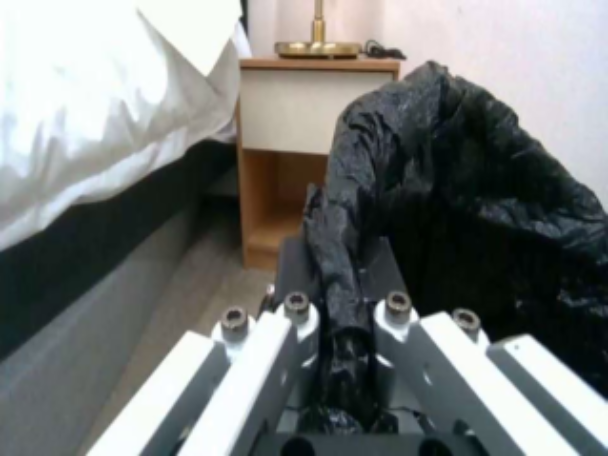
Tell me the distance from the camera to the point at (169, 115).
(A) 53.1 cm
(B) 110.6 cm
(A)
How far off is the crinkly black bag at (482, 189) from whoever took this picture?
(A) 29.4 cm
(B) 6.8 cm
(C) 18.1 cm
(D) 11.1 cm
(C)
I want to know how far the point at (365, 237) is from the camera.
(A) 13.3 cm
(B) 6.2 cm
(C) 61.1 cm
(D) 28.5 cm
(A)
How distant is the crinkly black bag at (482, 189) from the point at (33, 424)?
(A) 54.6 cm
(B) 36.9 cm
(A)
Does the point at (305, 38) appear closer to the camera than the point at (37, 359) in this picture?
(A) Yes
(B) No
(B)
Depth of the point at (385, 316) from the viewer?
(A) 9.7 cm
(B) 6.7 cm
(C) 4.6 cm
(A)
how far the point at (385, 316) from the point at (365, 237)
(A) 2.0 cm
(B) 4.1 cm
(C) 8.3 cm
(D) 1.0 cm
(B)
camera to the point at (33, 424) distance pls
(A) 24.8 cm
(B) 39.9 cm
(B)
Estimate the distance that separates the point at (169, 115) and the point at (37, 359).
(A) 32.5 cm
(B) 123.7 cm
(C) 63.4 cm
(A)
